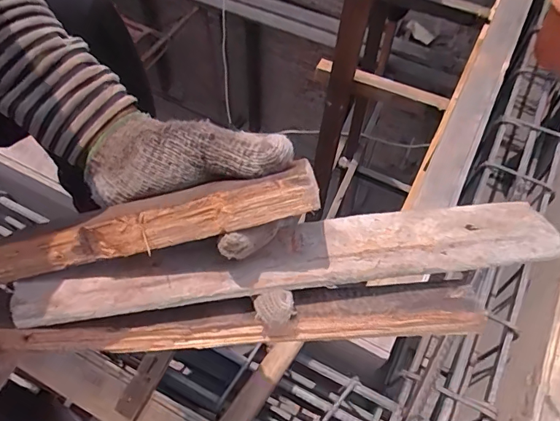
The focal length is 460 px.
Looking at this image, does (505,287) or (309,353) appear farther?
(505,287)

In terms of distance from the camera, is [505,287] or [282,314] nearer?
[282,314]

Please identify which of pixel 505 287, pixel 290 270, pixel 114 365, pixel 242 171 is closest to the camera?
pixel 242 171

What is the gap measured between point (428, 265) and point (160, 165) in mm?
182

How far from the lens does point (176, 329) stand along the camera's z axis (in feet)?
0.93

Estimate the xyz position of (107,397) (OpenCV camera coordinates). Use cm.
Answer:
(-25.0, 27.2, 65.4)

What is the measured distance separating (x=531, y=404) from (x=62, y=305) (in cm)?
68.8

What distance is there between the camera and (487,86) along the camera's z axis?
982 mm

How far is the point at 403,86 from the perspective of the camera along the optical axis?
60.84 inches

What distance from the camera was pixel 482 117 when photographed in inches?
36.32

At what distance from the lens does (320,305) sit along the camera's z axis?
11.69 inches

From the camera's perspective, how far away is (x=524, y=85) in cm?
138.1

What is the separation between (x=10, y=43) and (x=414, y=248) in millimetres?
292

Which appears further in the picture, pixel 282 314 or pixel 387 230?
pixel 387 230

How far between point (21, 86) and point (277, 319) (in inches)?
8.78

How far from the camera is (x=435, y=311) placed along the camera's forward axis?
292 millimetres

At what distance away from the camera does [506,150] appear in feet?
4.45

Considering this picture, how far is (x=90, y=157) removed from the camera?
0.30m

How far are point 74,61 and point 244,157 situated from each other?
14.2 cm

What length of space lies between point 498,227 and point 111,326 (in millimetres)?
263

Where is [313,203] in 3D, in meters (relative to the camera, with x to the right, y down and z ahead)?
(0.018, -0.004, 0.244)

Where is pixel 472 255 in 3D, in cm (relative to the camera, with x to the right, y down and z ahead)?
(12.5, 3.0, 29.8)

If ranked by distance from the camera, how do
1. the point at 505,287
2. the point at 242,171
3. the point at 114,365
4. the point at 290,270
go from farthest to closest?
1. the point at 505,287
2. the point at 114,365
3. the point at 290,270
4. the point at 242,171
